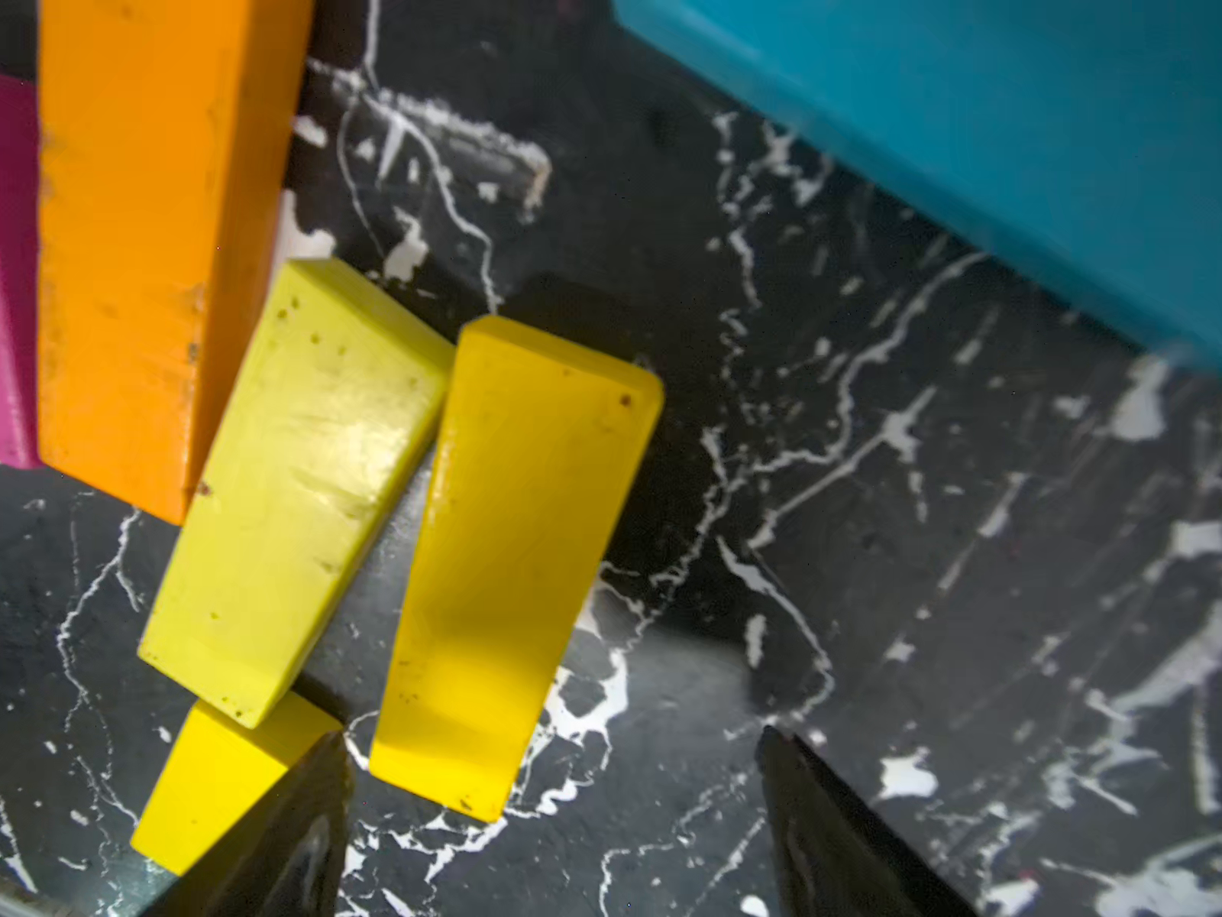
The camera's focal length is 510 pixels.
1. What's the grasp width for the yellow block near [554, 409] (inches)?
Roughly 1.1 in.
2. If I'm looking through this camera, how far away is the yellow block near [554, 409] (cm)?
Roughly 7.4 cm from the viewpoint.
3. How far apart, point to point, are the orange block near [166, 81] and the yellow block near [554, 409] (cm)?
Roughly 6.6 cm in a straight line.
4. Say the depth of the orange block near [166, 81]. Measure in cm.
I'd estimate 6.8 cm.
